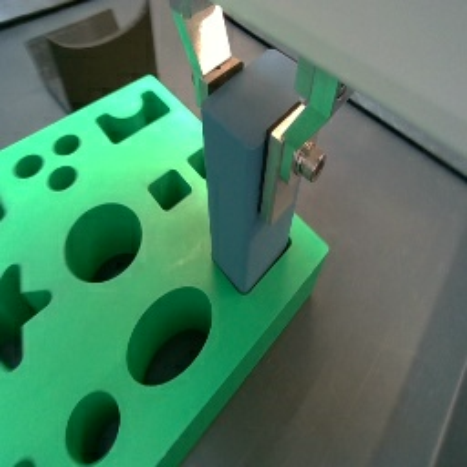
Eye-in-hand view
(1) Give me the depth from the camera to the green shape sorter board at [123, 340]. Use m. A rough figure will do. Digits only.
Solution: 0.17
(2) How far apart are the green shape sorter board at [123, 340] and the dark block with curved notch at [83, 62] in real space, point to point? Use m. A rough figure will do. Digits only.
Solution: 0.25
